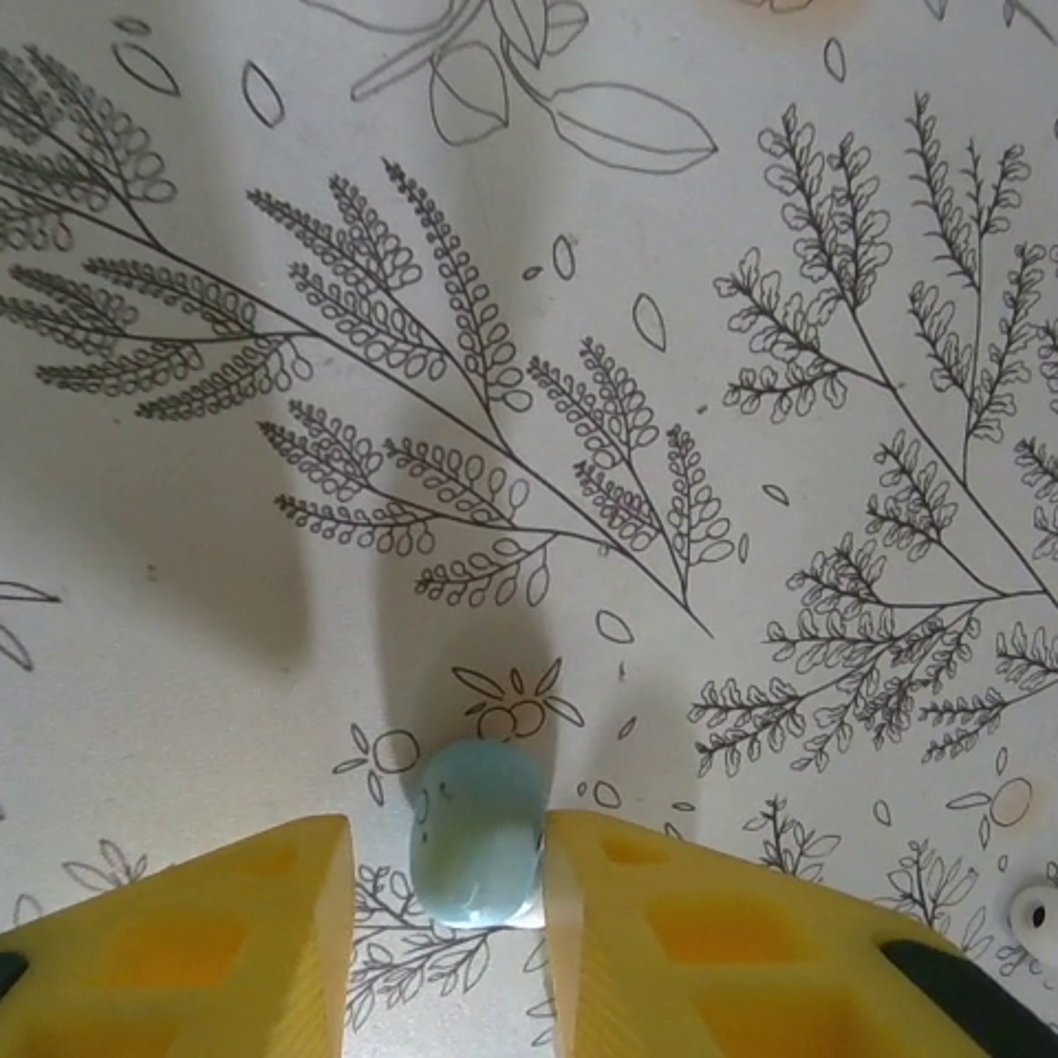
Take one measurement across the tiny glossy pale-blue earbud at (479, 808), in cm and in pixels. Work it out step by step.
Physical span ~ 2.0 cm
Edges: (473, 927), (483, 740)
Apparent span = sqrt((483 - 473)**2 + (927 - 740)**2) = 187 px
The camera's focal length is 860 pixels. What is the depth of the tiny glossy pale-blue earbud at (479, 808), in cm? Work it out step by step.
Depth = focal length * physical span / apparent span = 860 * 2.0 / 187 = 9.2 cm
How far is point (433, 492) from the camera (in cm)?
9.5
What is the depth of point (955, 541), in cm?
12.2
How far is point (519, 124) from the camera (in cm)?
8.8
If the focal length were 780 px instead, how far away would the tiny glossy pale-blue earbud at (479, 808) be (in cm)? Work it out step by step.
Depth = focal length * physical span / apparent span = 780 * 2.0 / 187 = 8.3 cm
